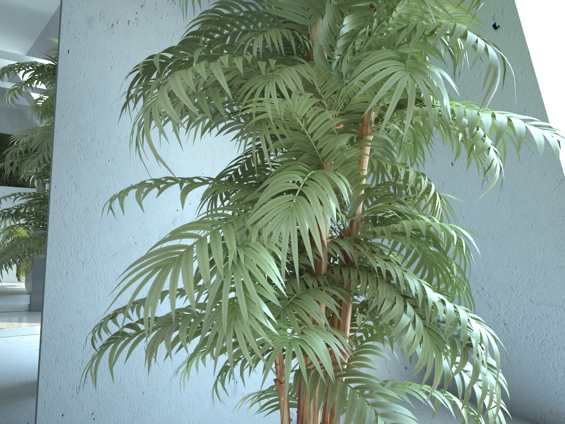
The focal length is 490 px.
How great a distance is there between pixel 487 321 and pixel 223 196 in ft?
4.52

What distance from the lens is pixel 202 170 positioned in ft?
6.84

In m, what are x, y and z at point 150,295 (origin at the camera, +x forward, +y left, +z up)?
(0.70, 0.19, -0.12)

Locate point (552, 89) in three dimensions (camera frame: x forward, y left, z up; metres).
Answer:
(1.58, -0.87, 0.40)

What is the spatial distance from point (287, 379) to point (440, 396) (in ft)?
1.68

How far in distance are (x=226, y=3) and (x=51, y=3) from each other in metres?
0.84

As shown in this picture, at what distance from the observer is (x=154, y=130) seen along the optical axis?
1.96 metres

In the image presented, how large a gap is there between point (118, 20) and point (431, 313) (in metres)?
1.60

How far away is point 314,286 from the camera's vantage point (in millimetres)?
982

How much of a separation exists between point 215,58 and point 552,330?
184cm

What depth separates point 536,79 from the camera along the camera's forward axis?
60.0 inches

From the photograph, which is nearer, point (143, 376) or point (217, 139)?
point (143, 376)

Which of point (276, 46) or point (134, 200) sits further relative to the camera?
point (134, 200)

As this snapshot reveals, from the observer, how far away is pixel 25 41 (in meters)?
1.70

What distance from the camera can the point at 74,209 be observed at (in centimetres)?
178

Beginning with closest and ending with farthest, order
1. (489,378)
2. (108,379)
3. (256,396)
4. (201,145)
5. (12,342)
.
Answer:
(489,378) < (256,396) < (12,342) < (108,379) < (201,145)

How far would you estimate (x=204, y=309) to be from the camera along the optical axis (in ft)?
3.00

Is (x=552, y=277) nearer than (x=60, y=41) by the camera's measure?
No

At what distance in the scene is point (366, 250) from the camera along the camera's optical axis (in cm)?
101

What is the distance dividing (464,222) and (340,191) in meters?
1.21

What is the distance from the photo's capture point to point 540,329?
2.12m

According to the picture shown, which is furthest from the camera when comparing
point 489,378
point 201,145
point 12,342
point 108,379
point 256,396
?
point 201,145

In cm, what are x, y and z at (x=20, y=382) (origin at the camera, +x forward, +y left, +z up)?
(170, 91, -59)
